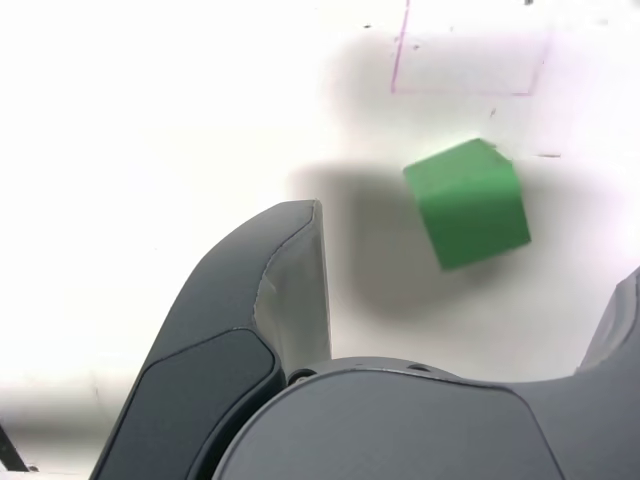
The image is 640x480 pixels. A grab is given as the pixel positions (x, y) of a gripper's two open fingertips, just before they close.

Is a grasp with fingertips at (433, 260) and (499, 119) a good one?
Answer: Yes

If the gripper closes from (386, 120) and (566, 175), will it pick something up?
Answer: No

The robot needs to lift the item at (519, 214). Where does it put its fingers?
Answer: [[395, 216], [524, 170]]

